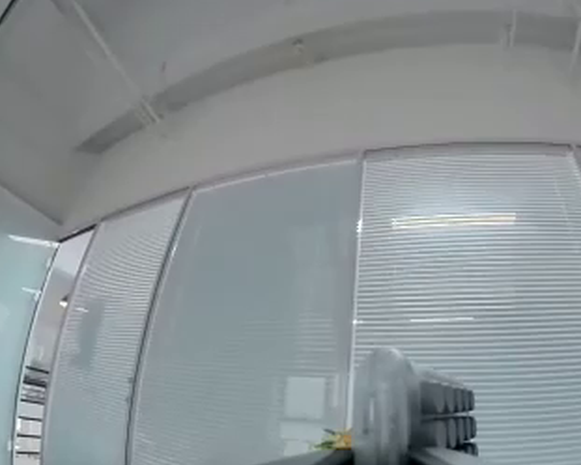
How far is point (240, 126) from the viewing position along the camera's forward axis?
195.2 cm

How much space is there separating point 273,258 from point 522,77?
180.3 cm

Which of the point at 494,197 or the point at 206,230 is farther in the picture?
the point at 206,230

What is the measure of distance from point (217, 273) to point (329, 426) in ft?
2.754

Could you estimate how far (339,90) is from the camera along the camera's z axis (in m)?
1.782

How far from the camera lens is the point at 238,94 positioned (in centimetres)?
227.5

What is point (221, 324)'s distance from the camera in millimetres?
1173

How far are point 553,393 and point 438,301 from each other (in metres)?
0.504

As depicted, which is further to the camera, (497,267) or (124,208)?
(124,208)

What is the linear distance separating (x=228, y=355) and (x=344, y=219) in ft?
2.416

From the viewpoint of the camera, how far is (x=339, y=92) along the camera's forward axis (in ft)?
5.796

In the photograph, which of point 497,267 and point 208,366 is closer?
point 497,267

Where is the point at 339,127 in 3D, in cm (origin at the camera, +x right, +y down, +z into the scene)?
(24.0, -57.2, 154.9)

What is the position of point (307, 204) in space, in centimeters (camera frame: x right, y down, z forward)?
(7.5, -13.0, 134.4)

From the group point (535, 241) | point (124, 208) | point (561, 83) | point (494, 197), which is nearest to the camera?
point (535, 241)

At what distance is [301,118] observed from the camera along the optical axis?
1.731m

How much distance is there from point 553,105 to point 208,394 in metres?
2.229

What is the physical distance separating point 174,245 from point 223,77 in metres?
1.487

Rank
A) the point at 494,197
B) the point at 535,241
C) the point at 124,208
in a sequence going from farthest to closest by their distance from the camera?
the point at 124,208 → the point at 494,197 → the point at 535,241

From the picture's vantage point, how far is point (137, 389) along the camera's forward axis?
46.53 inches

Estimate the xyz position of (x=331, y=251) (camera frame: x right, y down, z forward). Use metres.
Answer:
(0.163, 0.072, 1.147)

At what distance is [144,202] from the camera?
6.351 ft

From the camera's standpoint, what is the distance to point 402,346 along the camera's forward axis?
2.684 ft
